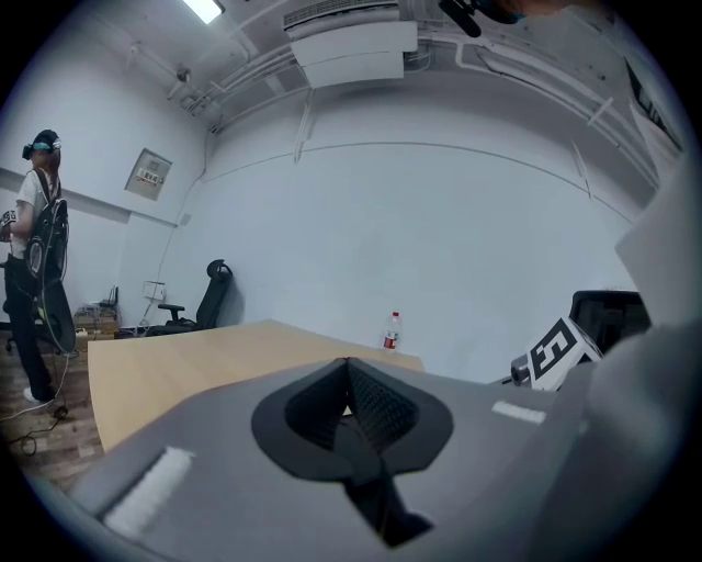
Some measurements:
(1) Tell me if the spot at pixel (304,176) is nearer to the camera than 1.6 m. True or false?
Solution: true
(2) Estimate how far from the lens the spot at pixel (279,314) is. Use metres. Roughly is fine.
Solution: 1.13 m
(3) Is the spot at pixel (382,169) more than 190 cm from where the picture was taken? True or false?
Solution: false
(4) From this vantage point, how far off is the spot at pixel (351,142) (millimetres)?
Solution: 1122 mm
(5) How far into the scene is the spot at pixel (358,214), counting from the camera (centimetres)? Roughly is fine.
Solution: 104 cm
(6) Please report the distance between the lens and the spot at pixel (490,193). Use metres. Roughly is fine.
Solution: 0.83 m
